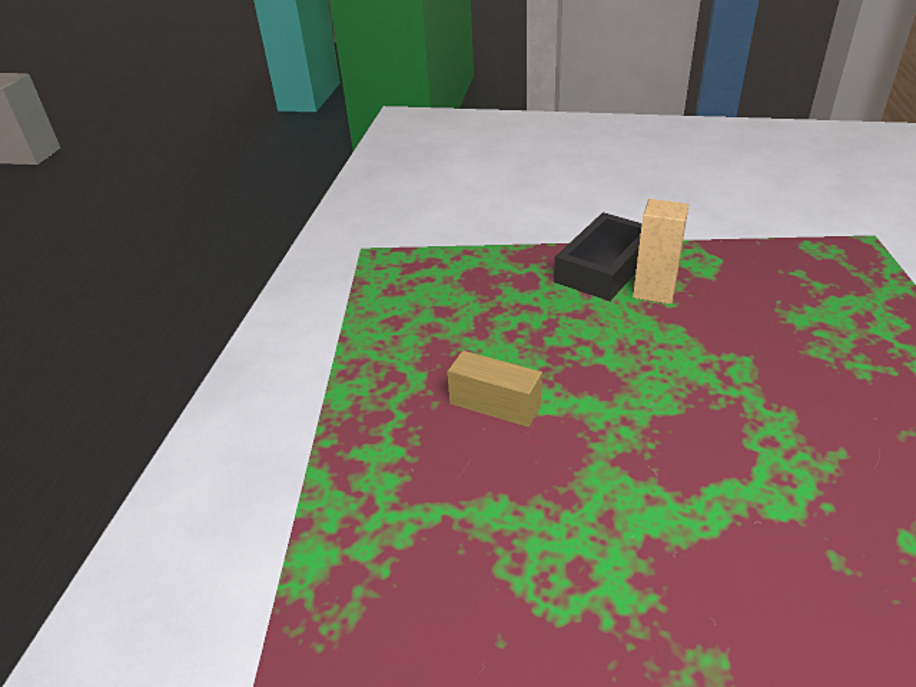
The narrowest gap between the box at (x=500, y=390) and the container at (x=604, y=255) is 11.6 cm.
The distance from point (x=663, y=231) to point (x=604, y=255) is 7.6 cm.
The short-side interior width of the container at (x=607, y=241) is 3.2 cm.
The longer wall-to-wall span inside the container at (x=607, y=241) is 6.1 cm.
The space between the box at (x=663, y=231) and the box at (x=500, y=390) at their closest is 12.7 cm.
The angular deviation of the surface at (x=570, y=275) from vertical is 0°.
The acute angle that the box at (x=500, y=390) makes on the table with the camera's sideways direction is 26°.
